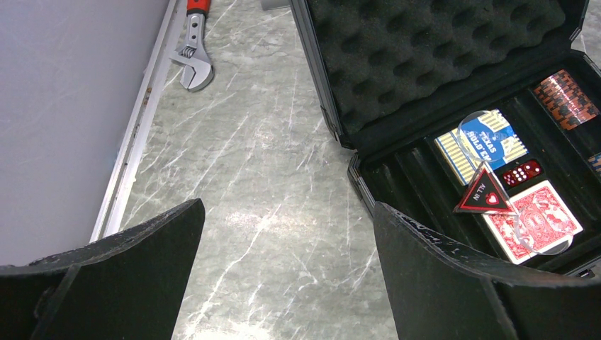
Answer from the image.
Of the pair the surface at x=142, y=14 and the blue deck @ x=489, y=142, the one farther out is the surface at x=142, y=14.
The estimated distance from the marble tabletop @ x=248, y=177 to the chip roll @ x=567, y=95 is 401 mm.
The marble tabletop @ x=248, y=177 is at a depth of 400 mm.
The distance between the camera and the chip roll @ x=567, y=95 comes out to 361 mm.
